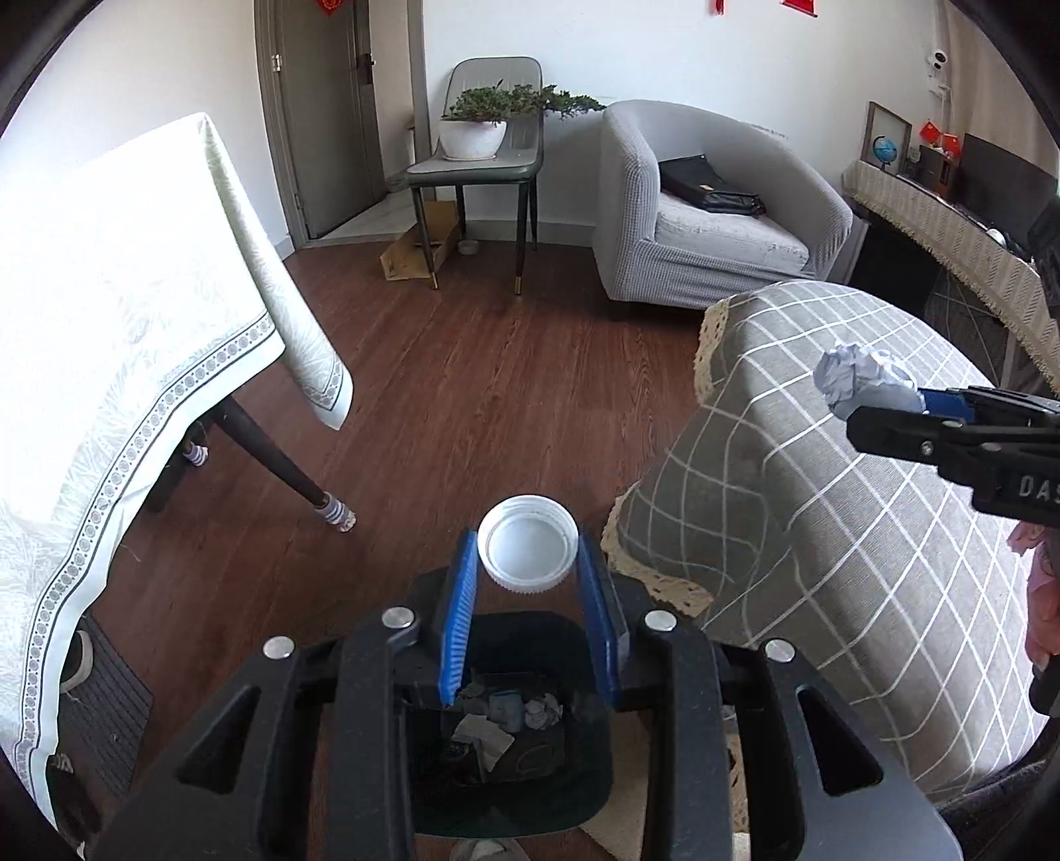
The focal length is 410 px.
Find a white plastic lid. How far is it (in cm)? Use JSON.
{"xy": [528, 539], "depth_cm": 12.9}
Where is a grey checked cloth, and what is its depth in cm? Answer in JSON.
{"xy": [862, 560], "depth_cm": 13.5}
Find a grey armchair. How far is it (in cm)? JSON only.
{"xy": [660, 249], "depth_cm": 92.1}
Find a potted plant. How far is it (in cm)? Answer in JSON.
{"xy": [472, 126], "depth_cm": 97.6}
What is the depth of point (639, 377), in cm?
101.1
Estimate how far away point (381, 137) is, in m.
2.010
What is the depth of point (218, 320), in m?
0.297
